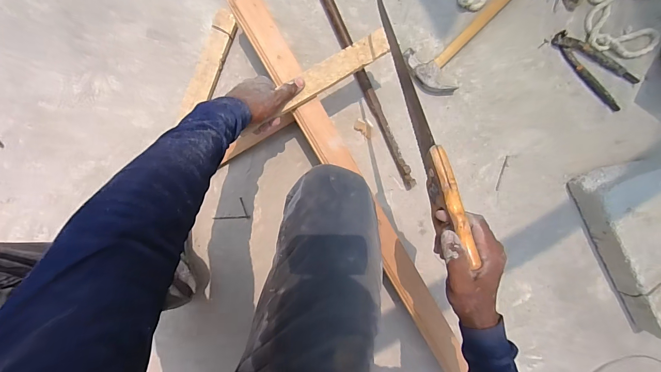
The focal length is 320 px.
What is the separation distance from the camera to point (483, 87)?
687 mm

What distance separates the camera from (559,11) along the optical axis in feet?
2.249

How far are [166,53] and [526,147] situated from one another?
0.769m

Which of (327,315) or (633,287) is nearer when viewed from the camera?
(327,315)

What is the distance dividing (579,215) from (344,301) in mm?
598

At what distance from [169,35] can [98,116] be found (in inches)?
8.26

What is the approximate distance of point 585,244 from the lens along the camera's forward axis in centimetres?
71.9

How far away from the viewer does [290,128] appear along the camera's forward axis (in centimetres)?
67.0

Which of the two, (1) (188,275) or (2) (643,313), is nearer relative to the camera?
(1) (188,275)

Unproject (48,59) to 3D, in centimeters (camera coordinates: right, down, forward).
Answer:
(-53.9, -24.2, 61.9)

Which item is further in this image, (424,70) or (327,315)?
(424,70)

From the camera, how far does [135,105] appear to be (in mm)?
633

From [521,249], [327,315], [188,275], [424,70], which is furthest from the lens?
[521,249]

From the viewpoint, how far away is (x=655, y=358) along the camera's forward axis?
747mm

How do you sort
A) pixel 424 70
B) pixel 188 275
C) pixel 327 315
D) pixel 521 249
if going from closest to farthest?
pixel 327 315 → pixel 188 275 → pixel 424 70 → pixel 521 249

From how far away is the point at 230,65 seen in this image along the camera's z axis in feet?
2.127

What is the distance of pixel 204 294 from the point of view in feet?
2.210

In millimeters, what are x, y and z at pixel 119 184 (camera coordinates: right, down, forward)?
(-177, -1, 272)

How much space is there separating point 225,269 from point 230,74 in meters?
0.399

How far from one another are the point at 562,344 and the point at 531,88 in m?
0.588

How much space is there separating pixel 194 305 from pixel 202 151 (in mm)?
449

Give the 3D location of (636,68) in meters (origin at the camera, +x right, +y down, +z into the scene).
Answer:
(0.660, -0.254, 0.699)

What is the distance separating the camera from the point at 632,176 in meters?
0.648
